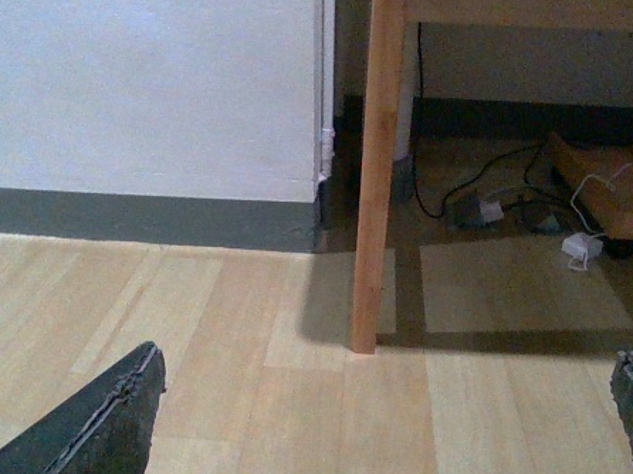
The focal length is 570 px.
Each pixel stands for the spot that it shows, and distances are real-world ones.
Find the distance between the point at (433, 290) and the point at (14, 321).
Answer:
0.701 m
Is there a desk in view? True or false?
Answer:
true
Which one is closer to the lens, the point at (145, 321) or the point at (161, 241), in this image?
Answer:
the point at (145, 321)
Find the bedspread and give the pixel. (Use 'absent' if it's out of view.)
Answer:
absent
